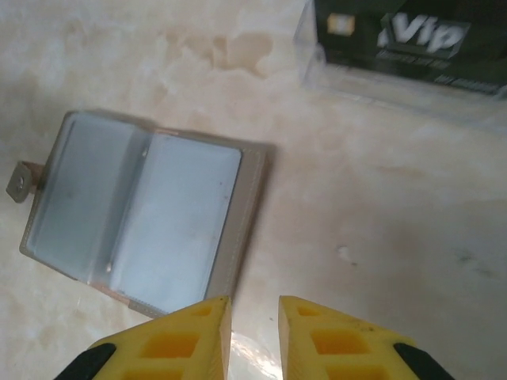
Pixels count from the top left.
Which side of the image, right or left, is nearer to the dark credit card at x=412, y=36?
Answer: right
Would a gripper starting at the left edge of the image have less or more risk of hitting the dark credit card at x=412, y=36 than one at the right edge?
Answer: less
